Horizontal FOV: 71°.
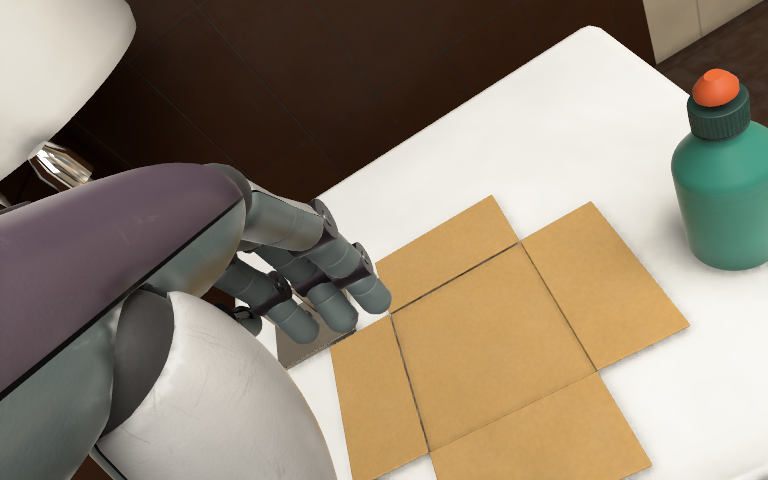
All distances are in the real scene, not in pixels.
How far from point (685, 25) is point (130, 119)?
1771 mm

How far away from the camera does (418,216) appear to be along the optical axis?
741 millimetres

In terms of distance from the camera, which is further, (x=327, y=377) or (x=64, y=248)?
(x=327, y=377)

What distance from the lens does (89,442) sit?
2.68 inches

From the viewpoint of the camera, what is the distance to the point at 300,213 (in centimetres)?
16.1

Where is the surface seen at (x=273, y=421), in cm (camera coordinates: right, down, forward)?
(-1.8, 2.9, 8.5)

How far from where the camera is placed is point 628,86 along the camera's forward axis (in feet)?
2.227

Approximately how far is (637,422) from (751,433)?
0.080 m

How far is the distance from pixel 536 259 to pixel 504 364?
12.5cm

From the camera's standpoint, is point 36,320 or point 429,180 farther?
point 429,180

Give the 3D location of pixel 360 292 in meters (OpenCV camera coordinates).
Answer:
(-0.009, 0.021, 0.212)

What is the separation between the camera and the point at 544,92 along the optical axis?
75.3cm

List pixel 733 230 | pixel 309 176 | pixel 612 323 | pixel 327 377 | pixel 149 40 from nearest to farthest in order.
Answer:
pixel 733 230
pixel 612 323
pixel 327 377
pixel 149 40
pixel 309 176

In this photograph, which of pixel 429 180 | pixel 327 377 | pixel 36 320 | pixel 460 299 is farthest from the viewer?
pixel 429 180

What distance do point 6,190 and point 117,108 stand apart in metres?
0.408

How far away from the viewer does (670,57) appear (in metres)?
1.817

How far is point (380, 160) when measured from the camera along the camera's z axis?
33.93 inches

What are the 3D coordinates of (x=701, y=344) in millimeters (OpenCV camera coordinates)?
(276, 91, 465)

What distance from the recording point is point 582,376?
0.498 meters

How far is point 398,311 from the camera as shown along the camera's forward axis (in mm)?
657

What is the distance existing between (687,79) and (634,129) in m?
1.344

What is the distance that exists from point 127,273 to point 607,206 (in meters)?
0.590

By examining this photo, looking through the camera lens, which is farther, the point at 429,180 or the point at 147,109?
the point at 147,109
